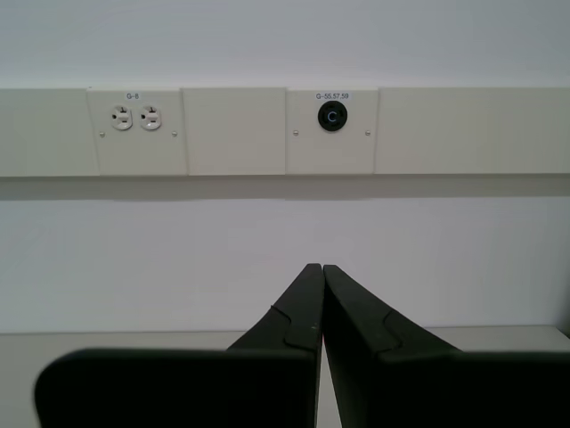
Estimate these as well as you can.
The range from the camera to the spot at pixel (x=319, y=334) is 64 mm.
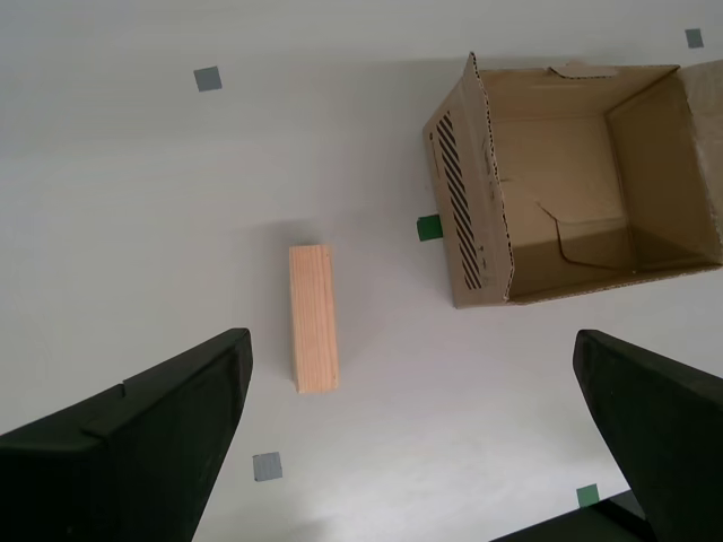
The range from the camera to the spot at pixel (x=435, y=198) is 477 mm.
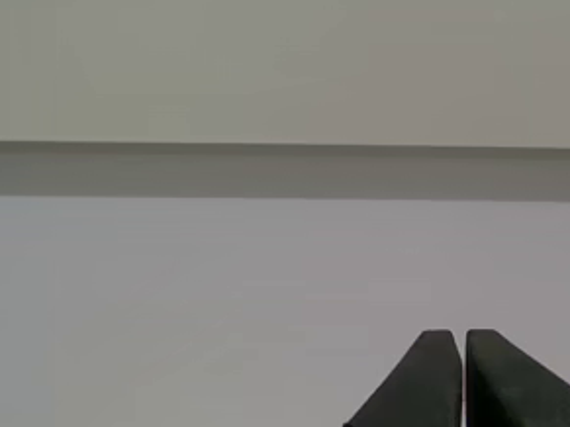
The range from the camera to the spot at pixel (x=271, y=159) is 565 mm.
